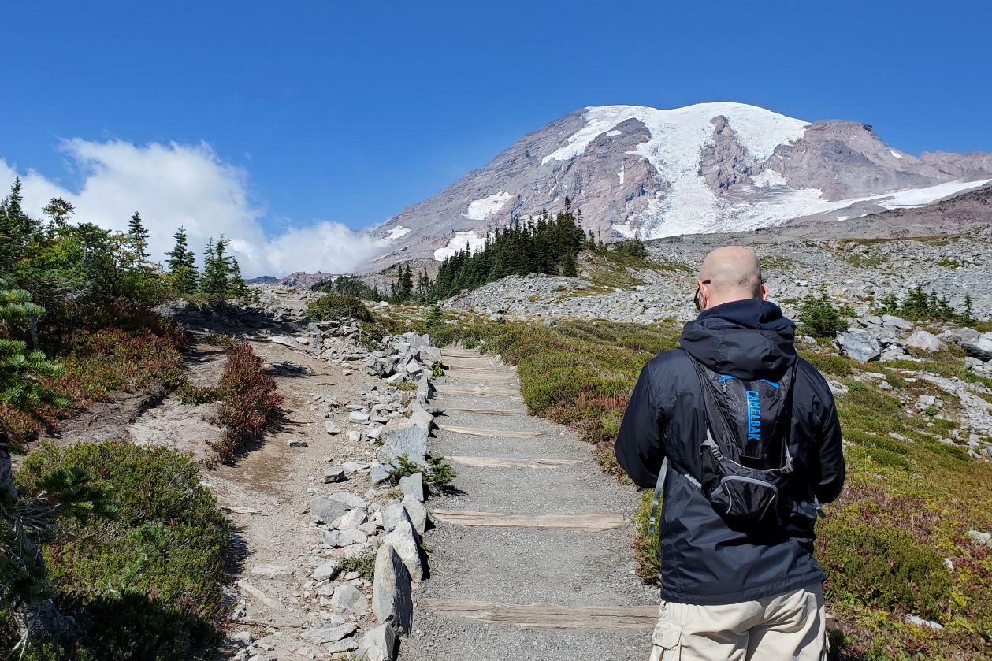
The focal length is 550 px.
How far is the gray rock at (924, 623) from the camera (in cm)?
555.1
